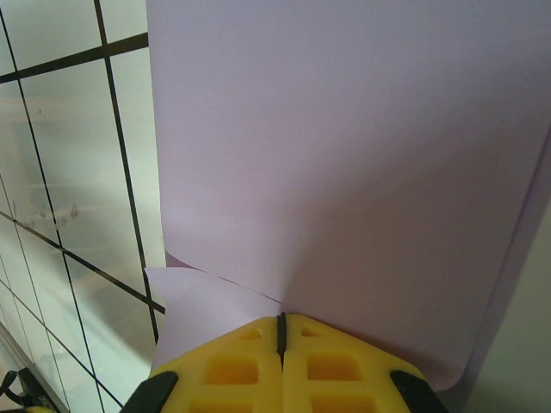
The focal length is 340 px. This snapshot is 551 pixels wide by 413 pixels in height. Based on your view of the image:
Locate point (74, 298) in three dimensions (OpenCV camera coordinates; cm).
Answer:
(-13.1, 5.7, 22.0)

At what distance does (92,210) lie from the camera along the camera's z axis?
0.161 meters

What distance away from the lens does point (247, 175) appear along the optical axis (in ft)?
0.291

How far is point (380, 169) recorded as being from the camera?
0.065 meters

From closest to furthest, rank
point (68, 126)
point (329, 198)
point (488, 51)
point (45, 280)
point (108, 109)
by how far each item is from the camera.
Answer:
point (488, 51)
point (329, 198)
point (108, 109)
point (68, 126)
point (45, 280)

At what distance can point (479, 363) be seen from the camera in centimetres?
6.3

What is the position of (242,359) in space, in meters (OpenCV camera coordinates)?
(-0.007, 0.031, 0.070)

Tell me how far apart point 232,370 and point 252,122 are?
0.185 ft

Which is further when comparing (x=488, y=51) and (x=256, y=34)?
(x=256, y=34)

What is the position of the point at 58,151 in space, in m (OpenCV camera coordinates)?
(-0.109, -0.029, 0.170)

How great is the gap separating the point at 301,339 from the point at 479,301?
1.43 inches

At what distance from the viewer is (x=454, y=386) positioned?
68mm

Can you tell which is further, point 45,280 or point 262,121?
point 45,280

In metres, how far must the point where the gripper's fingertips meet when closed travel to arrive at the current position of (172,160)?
0.063

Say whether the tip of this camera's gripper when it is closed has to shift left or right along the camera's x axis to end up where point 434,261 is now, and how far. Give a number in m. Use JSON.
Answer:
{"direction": "right", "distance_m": 0.028}

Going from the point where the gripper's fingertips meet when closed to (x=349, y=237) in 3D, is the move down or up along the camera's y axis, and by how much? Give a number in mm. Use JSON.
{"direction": "up", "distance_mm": 28}

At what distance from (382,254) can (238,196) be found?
0.138 ft

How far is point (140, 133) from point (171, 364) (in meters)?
0.079

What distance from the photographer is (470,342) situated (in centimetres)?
6.3

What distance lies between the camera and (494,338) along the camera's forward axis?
6.0 centimetres

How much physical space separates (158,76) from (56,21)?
7.1 cm

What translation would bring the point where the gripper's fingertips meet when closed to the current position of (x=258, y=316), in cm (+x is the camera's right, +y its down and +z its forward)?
(-0.7, -0.3, 0.8)

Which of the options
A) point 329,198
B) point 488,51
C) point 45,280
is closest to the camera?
point 488,51

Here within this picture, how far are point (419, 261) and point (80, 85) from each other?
0.460ft

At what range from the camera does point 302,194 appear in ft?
0.259

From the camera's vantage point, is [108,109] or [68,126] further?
[68,126]

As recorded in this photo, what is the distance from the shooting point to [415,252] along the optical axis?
0.214 ft
